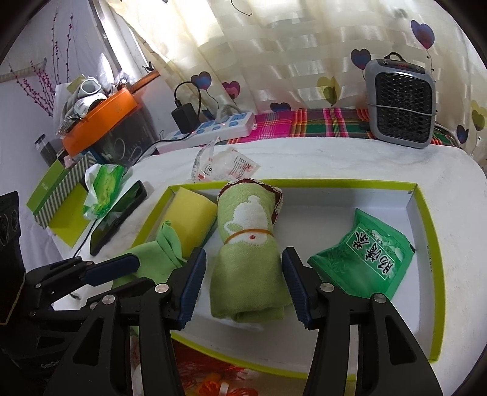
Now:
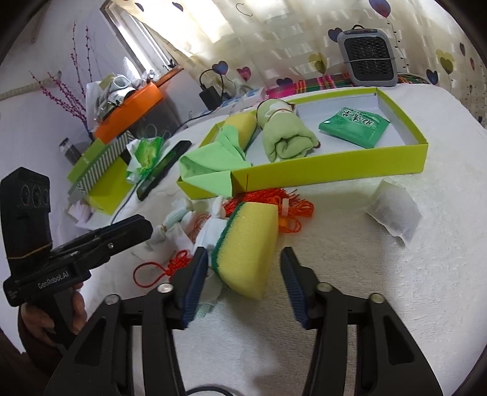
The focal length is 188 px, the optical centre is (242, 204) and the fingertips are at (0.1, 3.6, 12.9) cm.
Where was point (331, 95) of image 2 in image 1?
[344, 184]
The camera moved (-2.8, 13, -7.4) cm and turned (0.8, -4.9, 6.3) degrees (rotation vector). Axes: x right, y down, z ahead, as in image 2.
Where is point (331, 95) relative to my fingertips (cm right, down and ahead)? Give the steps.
Same point in image 1: (344, 184)
Lens distortion: too large to triangulate
Depth ≈ 21.4 cm
Right of the camera ≈ 12.8 cm
Down from the camera ≈ -15.6 cm
Offset = (right, down, depth) − fingertips = (12.8, -15.6, 21.4) − (0.1, 3.6, 12.9) = (12.7, -19.2, 8.5) cm
Between the fingers? no
